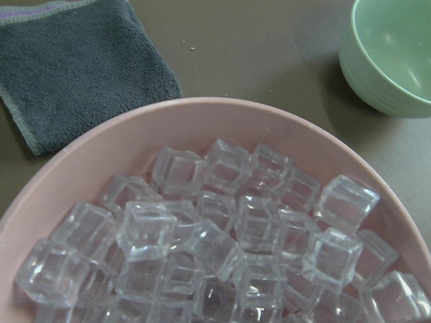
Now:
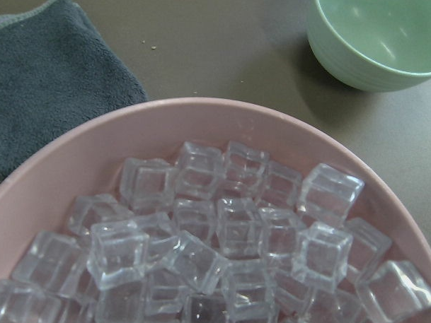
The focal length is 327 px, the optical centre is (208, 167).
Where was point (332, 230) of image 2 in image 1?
[344, 237]
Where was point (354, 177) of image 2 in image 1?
[370, 191]
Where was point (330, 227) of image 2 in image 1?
[342, 234]
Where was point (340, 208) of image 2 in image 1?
[355, 218]
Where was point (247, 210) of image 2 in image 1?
[266, 209]
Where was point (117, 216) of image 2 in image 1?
[147, 198]
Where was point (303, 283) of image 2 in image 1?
[312, 282]
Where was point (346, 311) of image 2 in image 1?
[348, 314]
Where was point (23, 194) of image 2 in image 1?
[74, 164]
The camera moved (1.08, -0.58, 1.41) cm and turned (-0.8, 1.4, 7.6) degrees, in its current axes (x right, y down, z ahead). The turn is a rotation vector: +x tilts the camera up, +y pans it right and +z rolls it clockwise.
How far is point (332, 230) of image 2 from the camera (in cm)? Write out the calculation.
In image 1: (344, 237)
Lens distortion: small
Without the rotation = (344, 237) rotated by (0.8, -1.4, -7.6) degrees = (342, 214)
Disparity in y = 214 − 230 = -16 px
Pixels from centre = 214 − 167 = 47 px
Depth = (focal length × move down − pixels from centre × move ahead) ÷ disparity = (327 × (-0.58) − 47 × 1.41) ÷ (-16) = (-189.66 − 66.27) ÷ (-16) = -255.93 ÷ (-16) = 16.0 cm
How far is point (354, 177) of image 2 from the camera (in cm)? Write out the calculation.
In image 1: (370, 191)
Lens distortion: small
Without the rotation = (370, 191) rotated by (0.8, -1.4, -7.6) degrees = (362, 165)
Disparity in y = 165 − 177 = -12 px
Pixels from centre = 165 − 167 = -2 px
Depth = (focal length × move down − pixels from centre × move ahead) ÷ disparity = (327 × (-0.58) − (-2) × 1.41) ÷ (-12) = (-189.66 − (-2.82)) ÷ (-12) = -186.84 ÷ (-12) = 15.6 cm
